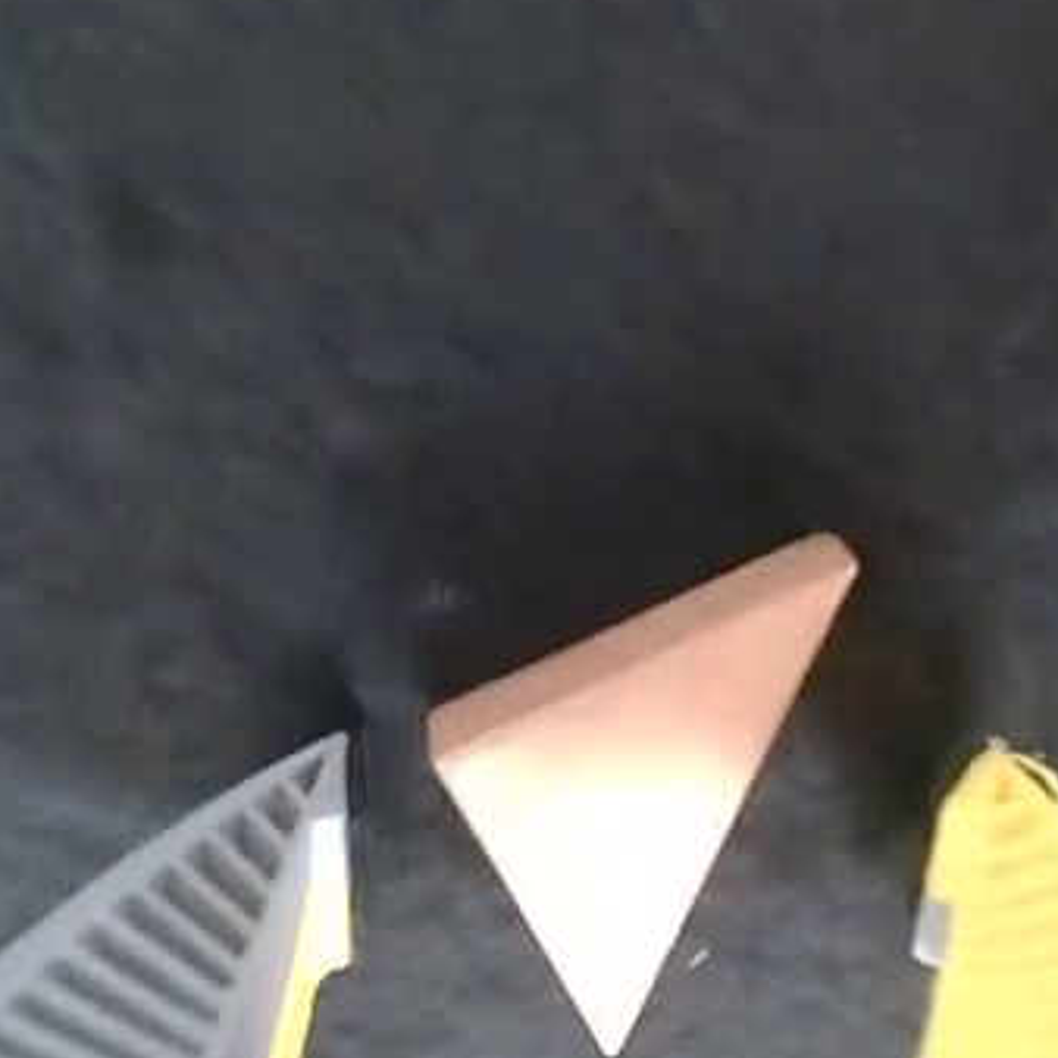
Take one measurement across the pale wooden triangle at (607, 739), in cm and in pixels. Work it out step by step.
Physical size ≈ 2.4 cm
Opposite edges: (491, 682), (741, 806)
Size in the image = √((741 - 491)² + (806 - 682)²) = 279 px
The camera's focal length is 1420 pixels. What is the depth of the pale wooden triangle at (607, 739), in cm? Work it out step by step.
Distance = focal length · physical size / size in the image = 1420 · 2.4 / 279 = 12.2 cm
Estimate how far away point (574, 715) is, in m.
0.110
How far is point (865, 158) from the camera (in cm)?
9.4
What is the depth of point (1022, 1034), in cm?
9.1
